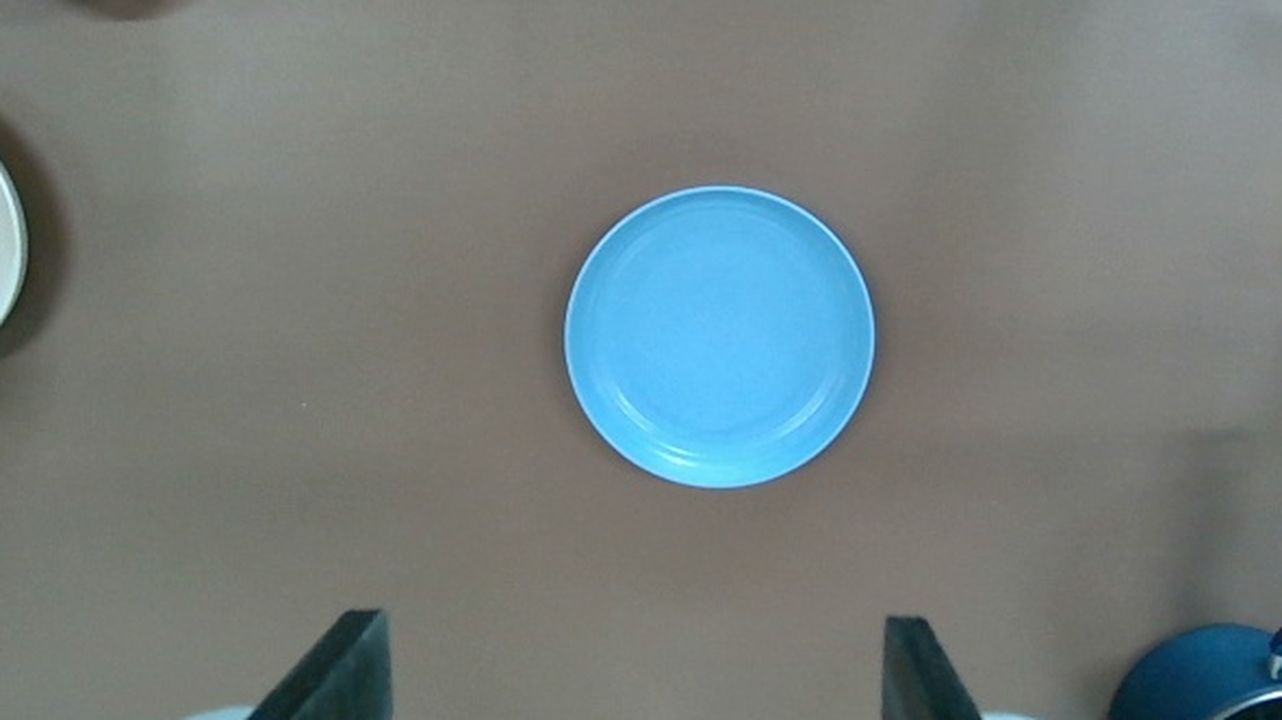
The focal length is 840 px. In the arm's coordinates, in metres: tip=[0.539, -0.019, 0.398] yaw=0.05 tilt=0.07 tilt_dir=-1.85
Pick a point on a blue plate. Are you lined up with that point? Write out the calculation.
Blue plate: pixel (721, 306)
Spot straight below the gripper: (691, 311)
Gap right in the image ≈ 0.019 m
Gap up in the image ≈ 0.003 m
Image right, in the arm's axes = (cos(yaw), sin(yaw)) = (cos(0.05), sin(0.05)) = (0.999, 0.050)
Image up, in the arm's axes = (-sin(yaw), cos(yaw)) = (-0.050, 0.999)
Move = gap right * image right + gap up * image up = 0.019 * (0.999, 0.050) + 0.003 * (-0.050, 0.999) = (0.019, 0.004) m
New position = tip + move = (0.539, -0.019) + (0.019, 0.004) = (0.558, -0.015) m
Length of the move = sqrt(0.019^2 + 0.004^2) = 0.019 m
Lined up (within 0.02 m)? 0.019 < 0.02, so yes
